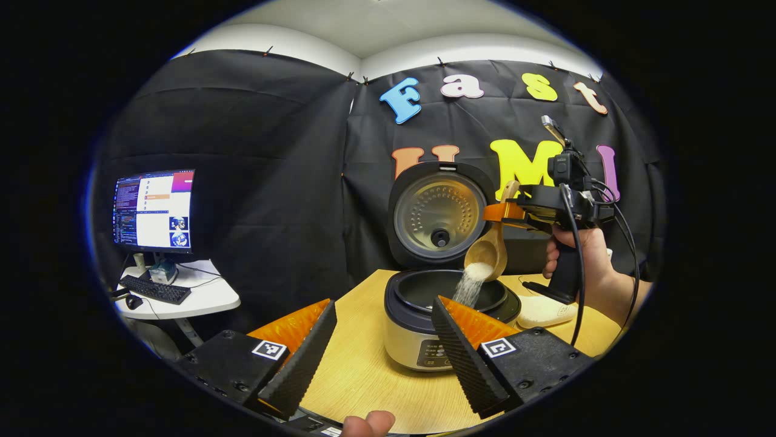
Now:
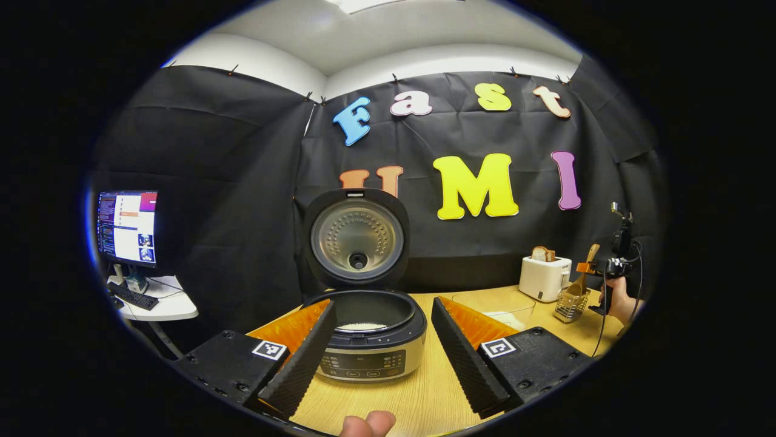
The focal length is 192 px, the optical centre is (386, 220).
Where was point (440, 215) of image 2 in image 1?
[497, 196]
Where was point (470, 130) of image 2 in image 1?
[522, 116]
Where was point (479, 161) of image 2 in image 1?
[534, 147]
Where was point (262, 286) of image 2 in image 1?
[306, 266]
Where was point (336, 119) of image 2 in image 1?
[383, 98]
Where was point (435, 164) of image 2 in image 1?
[492, 146]
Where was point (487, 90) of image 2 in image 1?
[533, 79]
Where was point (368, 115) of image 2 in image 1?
[417, 94]
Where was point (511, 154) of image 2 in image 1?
[562, 143]
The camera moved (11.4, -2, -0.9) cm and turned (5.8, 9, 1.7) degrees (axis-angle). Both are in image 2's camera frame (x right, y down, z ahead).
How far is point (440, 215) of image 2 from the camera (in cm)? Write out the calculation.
Match in image 1: (497, 196)
Lens distortion: too large to triangulate
Depth by eye ≈ 75.1 cm
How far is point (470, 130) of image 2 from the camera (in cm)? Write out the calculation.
Match in image 1: (522, 116)
Lens distortion: too large to triangulate
Depth by eye ≈ 71.0 cm
